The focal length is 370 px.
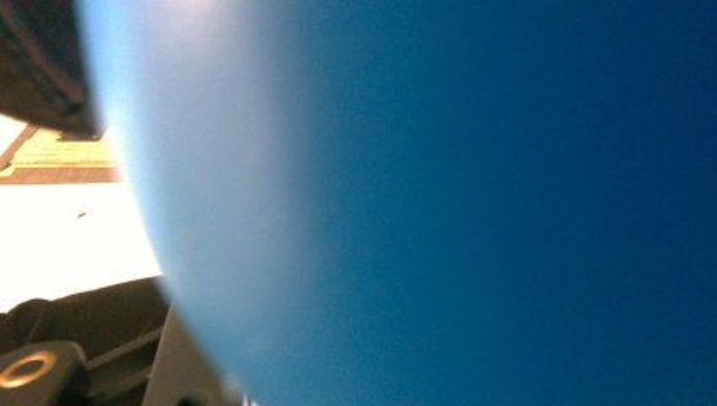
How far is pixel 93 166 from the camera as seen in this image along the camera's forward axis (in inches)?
53.45

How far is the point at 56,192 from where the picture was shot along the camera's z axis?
1301 millimetres

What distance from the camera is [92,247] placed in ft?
3.714

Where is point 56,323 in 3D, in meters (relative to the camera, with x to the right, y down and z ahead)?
(-0.288, 0.116, 0.349)

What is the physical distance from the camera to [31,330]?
0.344 meters

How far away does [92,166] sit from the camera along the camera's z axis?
135.8 cm

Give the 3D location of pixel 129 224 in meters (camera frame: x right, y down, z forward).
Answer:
(-0.744, 0.070, 1.189)

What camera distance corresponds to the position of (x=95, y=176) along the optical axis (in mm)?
1326

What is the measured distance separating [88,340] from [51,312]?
0.216 ft

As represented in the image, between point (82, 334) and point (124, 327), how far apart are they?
0.037 m

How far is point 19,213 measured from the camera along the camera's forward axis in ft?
4.066

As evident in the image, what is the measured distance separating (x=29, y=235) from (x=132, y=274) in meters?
0.439

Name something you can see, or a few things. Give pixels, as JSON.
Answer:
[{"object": "bottle", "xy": [465, 203]}]

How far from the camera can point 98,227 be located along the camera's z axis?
1.185m
